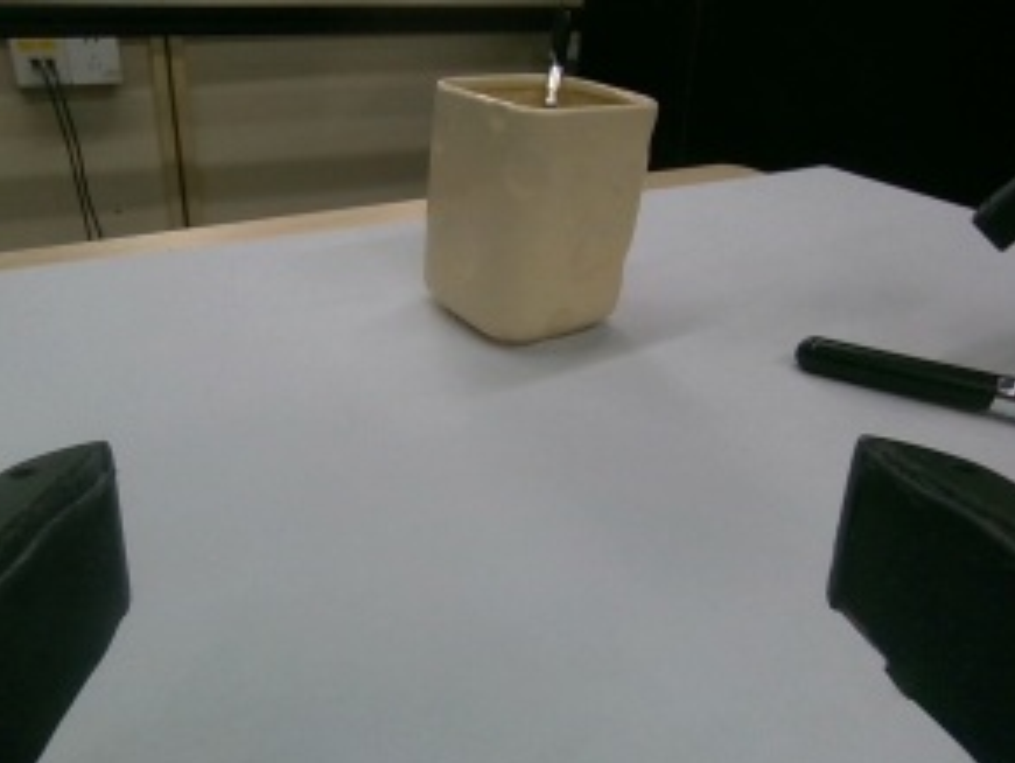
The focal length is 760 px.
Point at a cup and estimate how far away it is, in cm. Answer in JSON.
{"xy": [537, 201], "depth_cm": 31.9}
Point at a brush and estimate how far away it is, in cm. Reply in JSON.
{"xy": [967, 383], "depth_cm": 32.6}
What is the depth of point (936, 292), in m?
0.449
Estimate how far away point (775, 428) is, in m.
0.313
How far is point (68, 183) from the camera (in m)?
1.365
